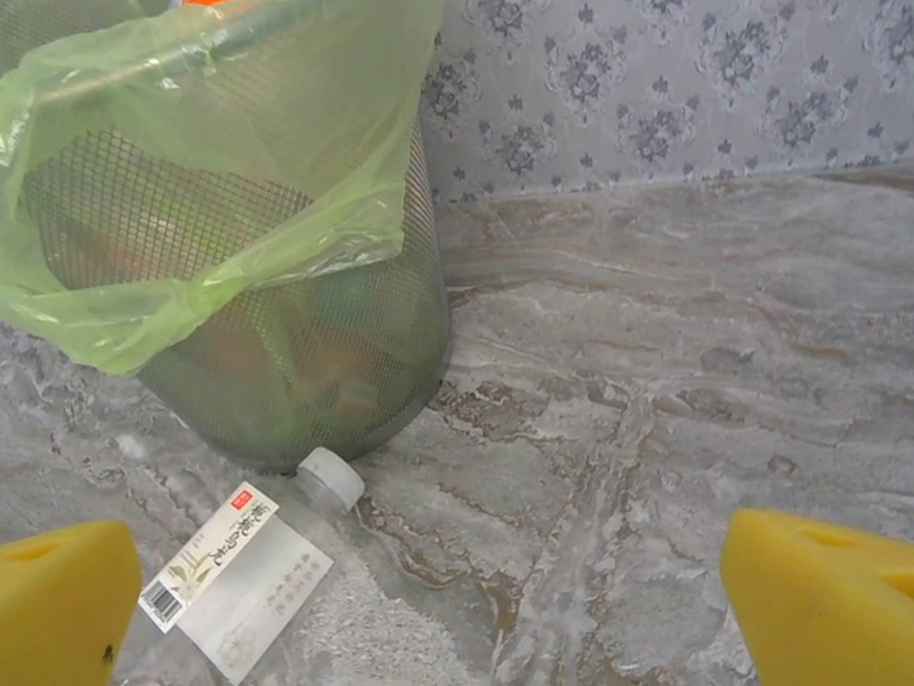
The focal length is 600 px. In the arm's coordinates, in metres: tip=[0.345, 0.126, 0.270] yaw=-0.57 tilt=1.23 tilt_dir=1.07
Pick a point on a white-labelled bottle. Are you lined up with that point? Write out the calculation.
White-labelled bottle: at (244, 580)
Where the gripper would land if lowered straight down: below the picture
Gap right in the picture ≈ -0.160 m
Gap up in the picture ≈ 0.100 m
Picture right, in the arm's axes = (cos(yaw), sin(yaw)) = (cos(-0.57), sin(-0.57)) = (0.842, -0.540)
Picture up, in the arm's axes = (-sin(yaw), cos(yaw)) = (0.540, 0.842)
Move = gap right · picture right + gap up · picture up = -0.160 · (0.842, -0.540) + 0.100 · (0.540, 0.842) = (-0.081, 0.171) m
Goal = tip + move = (0.345, 0.126) + (-0.081, 0.171) = (0.264, 0.297) m
Distance to move = √((-0.081)² + 0.171²) = 0.189 m
Lined up (within 0.02 m)? 0.189 ≥ 0.02, so no
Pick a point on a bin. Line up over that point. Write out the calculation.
Bin: at (353, 332)
Where the gripper would land if lowered straight down: below the picture
Gap right in the picture ≈ -0.068 m
Gap up in the picture ≈ 0.186 m
Picture right, in the arm's axes = (cos(yaw), sin(yaw)) = (cos(-0.57), sin(-0.57)) = (0.842, -0.540)
Picture up, in the arm's axes = (-sin(yaw), cos(yaw)) = (0.540, 0.842)
Move = gap right · picture right + gap up · picture up = -0.068 · (0.842, -0.540) + 0.186 · (0.540, 0.842) = (0.043, 0.193) m
Goal = tip + move = (0.345, 0.126) + (0.043, 0.193) = (0.388, 0.319) m
Distance to move = √(0.043² + 0.193²) = 0.198 m
Lined up before the move (within 0.02 m)? 0.198 ≥ 0.02, so no
